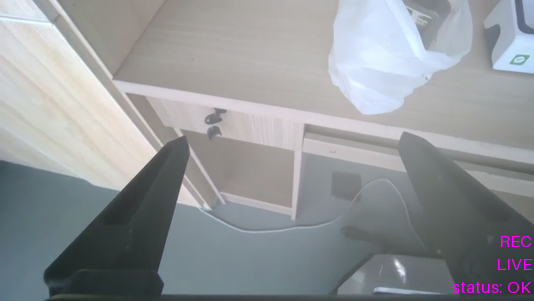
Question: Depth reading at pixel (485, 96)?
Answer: Approximately 40.4 cm.

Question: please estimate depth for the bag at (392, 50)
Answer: Approximately 30.0 cm.

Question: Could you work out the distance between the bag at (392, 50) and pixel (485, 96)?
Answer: Roughly 21.8 cm.

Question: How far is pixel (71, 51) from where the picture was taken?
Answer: 38.2 cm, roughly.

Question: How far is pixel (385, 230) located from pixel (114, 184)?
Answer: I'd say 104.2 cm.

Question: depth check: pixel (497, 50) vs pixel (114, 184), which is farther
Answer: That would be pixel (114, 184).

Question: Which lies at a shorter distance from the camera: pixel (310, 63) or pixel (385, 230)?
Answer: It's pixel (310, 63).

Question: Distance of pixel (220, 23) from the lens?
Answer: I'd say 50.3 cm.

